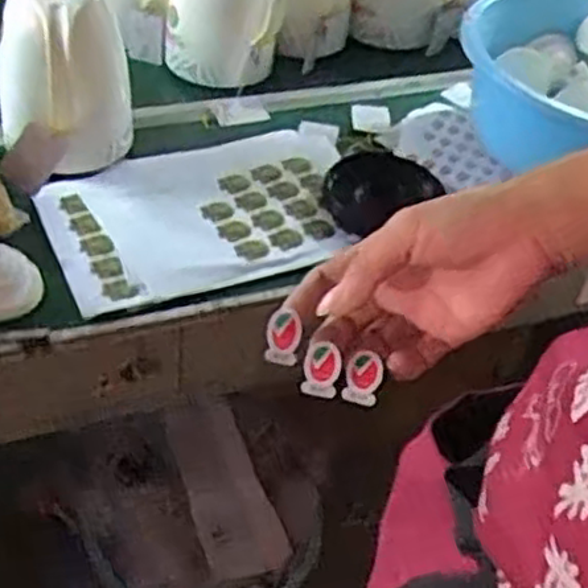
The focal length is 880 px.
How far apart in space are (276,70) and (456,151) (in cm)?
29.5

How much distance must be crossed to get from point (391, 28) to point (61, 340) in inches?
29.95

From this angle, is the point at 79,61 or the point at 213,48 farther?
the point at 213,48

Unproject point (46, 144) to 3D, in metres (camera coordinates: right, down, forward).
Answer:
(-0.280, -0.169, 0.988)

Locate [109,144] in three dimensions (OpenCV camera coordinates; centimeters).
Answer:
(-22.2, -17.9, 104.8)

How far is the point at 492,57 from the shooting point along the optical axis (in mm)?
1175

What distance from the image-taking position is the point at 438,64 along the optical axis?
4.465 feet

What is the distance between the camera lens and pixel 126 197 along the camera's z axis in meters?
0.999

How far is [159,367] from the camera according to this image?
948mm

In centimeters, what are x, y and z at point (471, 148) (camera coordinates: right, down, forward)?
(22.9, -18.8, 114.8)

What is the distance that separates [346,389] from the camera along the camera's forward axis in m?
0.482

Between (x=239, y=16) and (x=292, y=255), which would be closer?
(x=292, y=255)

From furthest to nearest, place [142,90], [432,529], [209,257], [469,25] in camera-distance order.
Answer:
[142,90], [469,25], [209,257], [432,529]

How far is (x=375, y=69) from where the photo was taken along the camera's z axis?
1.317m

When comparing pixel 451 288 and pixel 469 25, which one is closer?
pixel 451 288

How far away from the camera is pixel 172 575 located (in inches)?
51.84

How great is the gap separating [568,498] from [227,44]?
39.14 inches

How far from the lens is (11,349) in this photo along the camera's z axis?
0.816 meters

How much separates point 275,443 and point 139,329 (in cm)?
52.8

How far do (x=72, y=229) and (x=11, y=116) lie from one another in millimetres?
170

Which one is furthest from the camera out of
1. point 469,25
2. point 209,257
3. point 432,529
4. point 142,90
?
point 142,90

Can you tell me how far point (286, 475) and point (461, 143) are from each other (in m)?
0.563

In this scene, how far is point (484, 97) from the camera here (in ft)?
3.855
